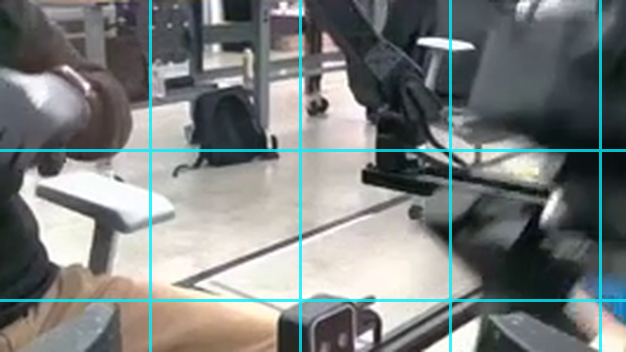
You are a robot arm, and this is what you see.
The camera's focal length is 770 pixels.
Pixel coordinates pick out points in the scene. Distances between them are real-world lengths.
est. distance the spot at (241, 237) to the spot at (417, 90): 7 feet
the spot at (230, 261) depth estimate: 9 feet
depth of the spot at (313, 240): 10 feet
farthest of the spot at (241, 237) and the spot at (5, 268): The spot at (241, 237)
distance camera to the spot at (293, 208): 11 feet
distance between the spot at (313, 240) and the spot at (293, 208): 1 foot
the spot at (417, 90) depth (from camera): 3 feet
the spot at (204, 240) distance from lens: 10 feet
